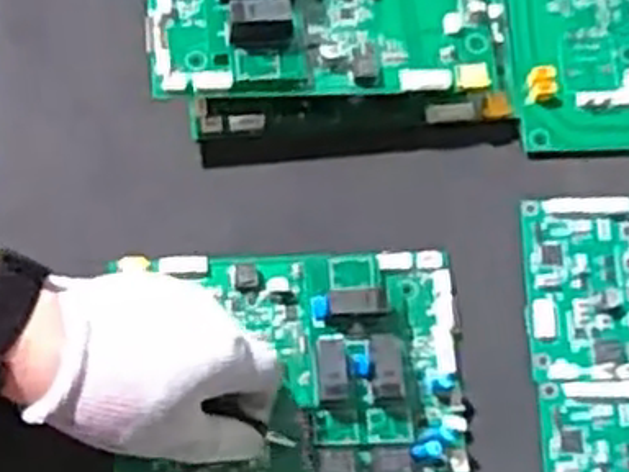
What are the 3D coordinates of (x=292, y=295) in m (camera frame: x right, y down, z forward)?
(-0.013, 0.031, 0.521)

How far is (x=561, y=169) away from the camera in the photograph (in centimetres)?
55.9

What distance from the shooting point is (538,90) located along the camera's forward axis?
0.563 meters

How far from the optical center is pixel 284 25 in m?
0.515

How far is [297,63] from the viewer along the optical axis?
0.514 m

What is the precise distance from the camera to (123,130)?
545mm

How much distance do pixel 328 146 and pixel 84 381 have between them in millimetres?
211

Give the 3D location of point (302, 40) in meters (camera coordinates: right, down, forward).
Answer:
(-0.008, -0.096, 0.522)

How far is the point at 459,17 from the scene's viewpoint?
0.542 metres

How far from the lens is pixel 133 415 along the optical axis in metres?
0.407

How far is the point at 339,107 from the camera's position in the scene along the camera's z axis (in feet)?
1.828

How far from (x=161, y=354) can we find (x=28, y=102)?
201mm

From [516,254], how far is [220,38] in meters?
0.186

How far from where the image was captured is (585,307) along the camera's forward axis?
1.769 ft

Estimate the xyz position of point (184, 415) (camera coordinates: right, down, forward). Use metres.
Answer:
(-0.056, 0.077, 0.432)
